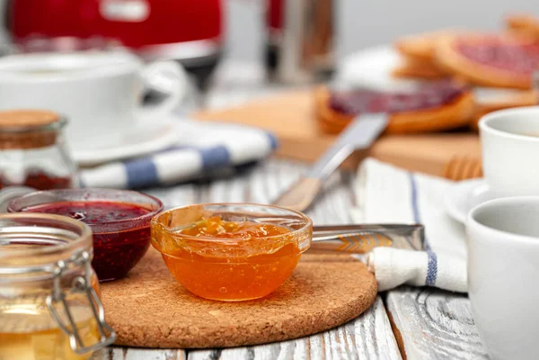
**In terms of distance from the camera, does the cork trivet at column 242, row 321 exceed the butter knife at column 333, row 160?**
no

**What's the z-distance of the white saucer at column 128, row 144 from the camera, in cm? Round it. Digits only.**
104

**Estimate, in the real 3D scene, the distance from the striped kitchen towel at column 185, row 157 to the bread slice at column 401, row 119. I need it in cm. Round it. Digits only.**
20

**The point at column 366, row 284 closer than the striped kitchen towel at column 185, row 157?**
yes

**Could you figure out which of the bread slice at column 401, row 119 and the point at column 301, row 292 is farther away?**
bread slice at column 401, row 119

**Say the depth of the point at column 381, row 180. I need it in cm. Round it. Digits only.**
97

